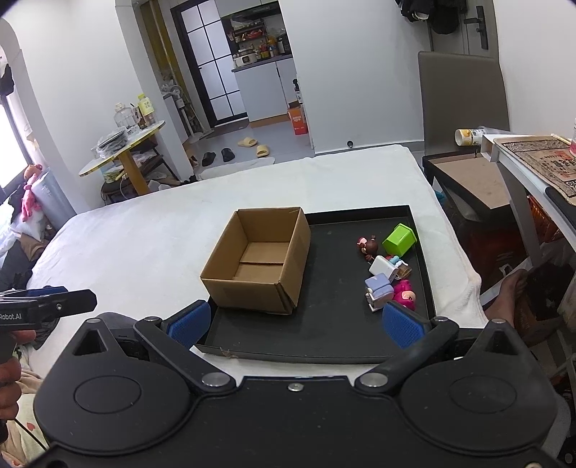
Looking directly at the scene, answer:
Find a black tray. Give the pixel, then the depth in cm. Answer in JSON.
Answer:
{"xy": [324, 334], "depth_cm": 42.7}

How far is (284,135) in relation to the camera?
2.430 metres

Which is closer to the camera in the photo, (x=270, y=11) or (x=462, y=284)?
(x=462, y=284)

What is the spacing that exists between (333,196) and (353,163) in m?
0.187

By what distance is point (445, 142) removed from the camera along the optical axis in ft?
2.735

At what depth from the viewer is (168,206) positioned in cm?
93.5

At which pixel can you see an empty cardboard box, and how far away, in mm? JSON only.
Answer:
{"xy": [257, 259], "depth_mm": 579}

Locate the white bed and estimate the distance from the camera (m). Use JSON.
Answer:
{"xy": [144, 230], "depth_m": 0.839}

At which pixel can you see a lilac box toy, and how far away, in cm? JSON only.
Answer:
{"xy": [378, 292], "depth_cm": 41.6}

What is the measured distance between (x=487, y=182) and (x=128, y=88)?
7.230 feet

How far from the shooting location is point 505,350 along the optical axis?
0.208 feet

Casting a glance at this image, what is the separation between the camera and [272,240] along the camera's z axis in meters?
0.596

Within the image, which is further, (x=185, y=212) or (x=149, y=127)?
(x=149, y=127)

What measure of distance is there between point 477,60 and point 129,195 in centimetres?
203.7

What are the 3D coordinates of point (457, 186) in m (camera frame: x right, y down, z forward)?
(0.426, -0.138, 0.610)

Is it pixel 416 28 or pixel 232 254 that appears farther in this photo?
pixel 416 28

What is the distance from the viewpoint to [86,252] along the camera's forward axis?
0.846m

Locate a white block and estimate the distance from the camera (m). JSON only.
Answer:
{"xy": [382, 266], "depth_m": 0.470}

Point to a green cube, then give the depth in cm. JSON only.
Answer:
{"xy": [399, 239], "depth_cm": 48.3}

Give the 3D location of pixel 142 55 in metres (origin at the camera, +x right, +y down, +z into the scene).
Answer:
(-1.195, -1.418, 1.457)

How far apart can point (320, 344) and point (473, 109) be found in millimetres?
962

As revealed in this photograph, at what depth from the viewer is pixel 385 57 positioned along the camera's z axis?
1.341 metres

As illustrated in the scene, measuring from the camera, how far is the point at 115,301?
1.970ft
